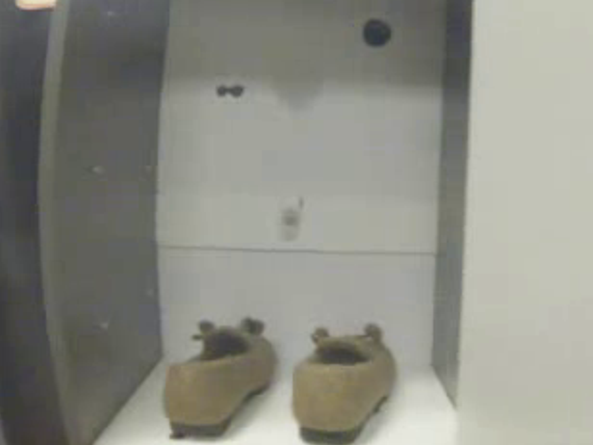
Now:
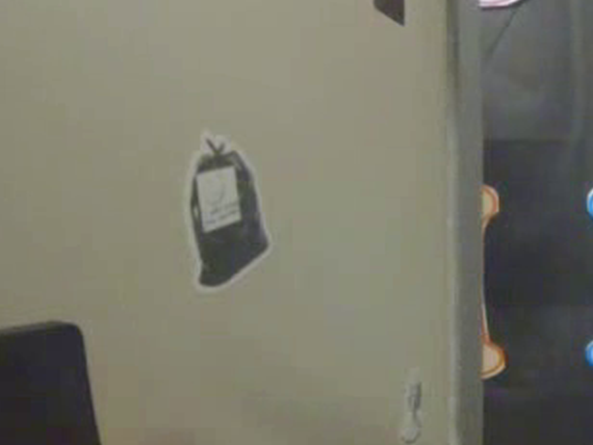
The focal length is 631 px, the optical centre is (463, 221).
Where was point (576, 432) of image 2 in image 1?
hidden
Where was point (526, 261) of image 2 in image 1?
hidden
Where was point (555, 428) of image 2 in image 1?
hidden
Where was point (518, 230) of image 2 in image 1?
hidden
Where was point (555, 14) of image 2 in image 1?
hidden
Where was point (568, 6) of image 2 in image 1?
out of view
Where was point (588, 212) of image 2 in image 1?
out of view
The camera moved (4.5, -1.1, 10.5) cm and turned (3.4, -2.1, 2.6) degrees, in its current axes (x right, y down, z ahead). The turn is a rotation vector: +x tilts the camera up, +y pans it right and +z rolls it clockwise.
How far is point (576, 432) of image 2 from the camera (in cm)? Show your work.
In image 1: hidden, so can't triangulate
Estimated depth: about 82.1 cm
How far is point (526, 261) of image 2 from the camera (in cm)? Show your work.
In image 1: hidden, so can't triangulate
Estimated depth: about 80.2 cm
